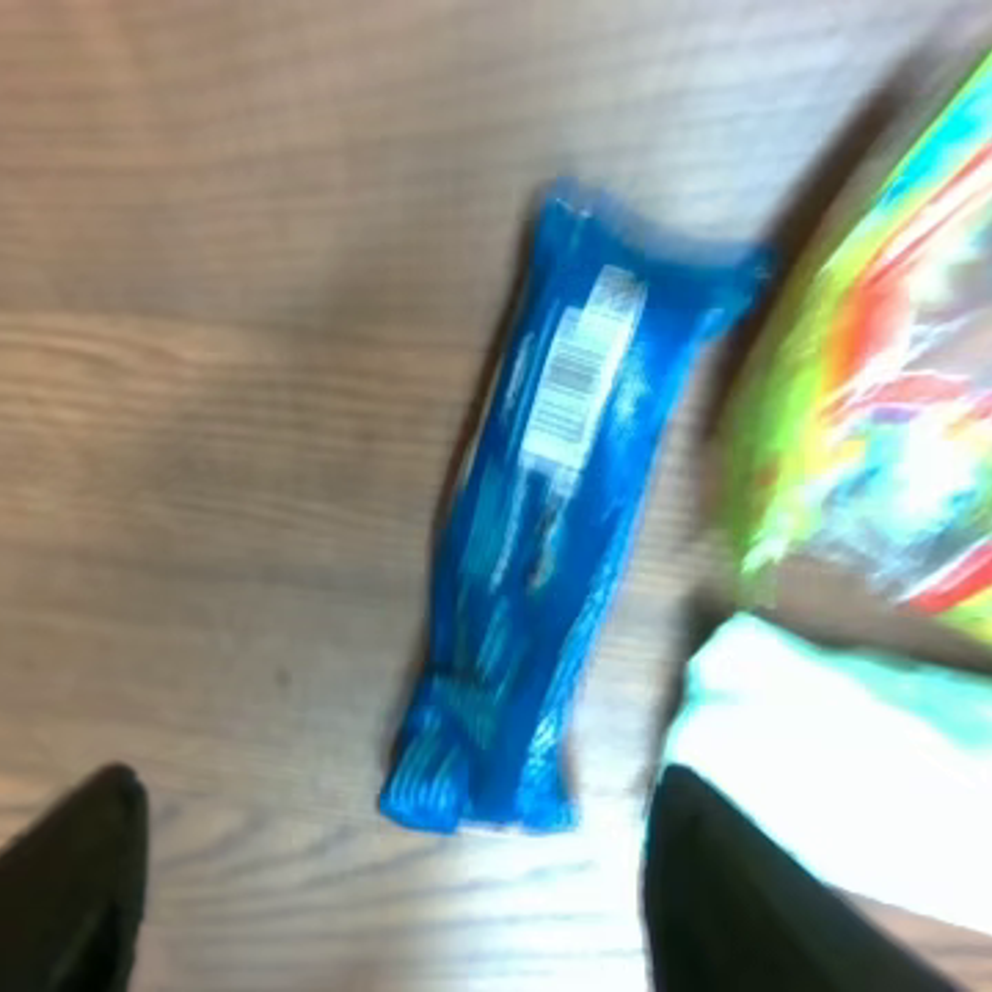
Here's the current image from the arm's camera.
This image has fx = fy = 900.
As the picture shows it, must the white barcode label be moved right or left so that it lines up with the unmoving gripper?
Left
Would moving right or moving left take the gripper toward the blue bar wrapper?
Right
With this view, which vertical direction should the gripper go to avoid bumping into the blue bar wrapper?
Down
